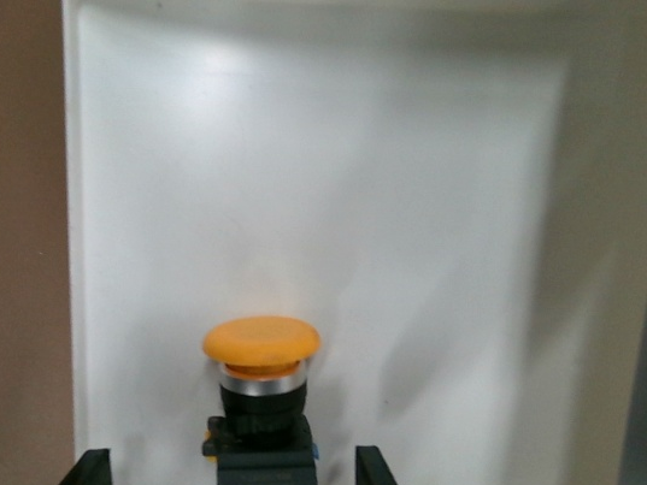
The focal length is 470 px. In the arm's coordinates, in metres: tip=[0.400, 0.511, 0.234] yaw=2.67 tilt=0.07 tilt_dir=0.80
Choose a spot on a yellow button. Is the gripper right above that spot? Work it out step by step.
Yellow button: at (254, 345)
Going straight down, the gripper lands at: (239, 419)
Offset right in the image: about 0.007 m
Offset up in the image: about 0.030 m
Image right, in the arm's axes = (cos(yaw), sin(yaw)) = (cos(2.67), sin(2.67)) = (-0.891, 0.454)
Image up, in the arm's axes = (-sin(yaw), cos(yaw)) = (-0.454, -0.891)
Move = offset right * image right + offset up * image up = 0.007 * (-0.891, 0.454) + 0.030 * (-0.454, -0.891) = (-0.020, -0.024) m
Goal = tip + move = (0.400, 0.511) + (-0.020, -0.024) = (0.380, 0.487) m
Distance to move = sqrt((-0.020)^2 + (-0.024)^2) = 0.031 m
Lined up (within 0.02 m)? 0.031 >= 0.02, so no
